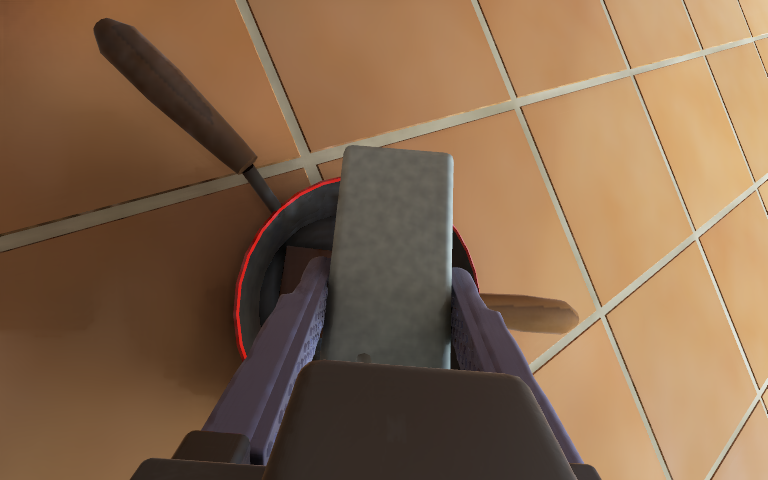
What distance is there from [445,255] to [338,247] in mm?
44

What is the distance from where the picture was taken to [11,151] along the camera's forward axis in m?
0.200

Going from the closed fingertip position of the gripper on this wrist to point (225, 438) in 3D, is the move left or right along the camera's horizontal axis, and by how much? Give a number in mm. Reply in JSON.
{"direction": "left", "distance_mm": 32}

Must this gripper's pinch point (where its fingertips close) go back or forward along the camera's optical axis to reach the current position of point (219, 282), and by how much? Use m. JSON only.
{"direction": "forward", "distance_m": 0.067}

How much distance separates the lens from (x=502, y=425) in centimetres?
4.0

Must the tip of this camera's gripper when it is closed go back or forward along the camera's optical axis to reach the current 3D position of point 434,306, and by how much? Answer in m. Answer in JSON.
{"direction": "back", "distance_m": 0.028}

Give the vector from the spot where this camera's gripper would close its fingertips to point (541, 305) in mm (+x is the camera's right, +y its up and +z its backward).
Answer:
(106, -27, -80)

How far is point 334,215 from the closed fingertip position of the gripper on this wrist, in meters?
0.118

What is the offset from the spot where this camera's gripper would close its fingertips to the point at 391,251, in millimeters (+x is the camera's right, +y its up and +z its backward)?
(1, 13, 22)

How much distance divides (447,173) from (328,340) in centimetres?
8.6

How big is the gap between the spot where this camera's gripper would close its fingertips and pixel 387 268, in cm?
2.5

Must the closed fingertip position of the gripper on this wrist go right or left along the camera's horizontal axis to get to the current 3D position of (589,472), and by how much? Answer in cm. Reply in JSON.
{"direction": "right", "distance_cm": 3.8}

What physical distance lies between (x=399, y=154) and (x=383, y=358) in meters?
0.086

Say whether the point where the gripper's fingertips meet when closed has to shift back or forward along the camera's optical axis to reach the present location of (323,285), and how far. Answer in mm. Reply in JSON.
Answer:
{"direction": "back", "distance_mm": 30}

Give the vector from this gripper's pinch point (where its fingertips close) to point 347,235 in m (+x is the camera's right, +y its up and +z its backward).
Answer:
(-0.017, 0.020, 0.021)

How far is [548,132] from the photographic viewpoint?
402mm

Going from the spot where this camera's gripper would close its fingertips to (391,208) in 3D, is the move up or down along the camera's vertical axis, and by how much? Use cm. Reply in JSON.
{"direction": "up", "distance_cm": 3.1}

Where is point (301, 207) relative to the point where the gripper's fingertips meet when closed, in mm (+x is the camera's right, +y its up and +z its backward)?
(-56, 39, -66)

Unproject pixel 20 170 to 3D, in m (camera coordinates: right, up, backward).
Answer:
(-0.203, 0.039, -0.200)

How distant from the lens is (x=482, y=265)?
331 millimetres
